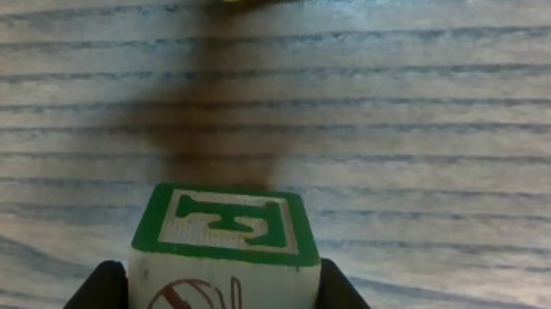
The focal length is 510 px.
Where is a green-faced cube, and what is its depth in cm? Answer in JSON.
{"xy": [225, 261], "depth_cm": 7.5}
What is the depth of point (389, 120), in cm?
12.0
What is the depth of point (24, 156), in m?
0.129
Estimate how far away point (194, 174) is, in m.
0.126
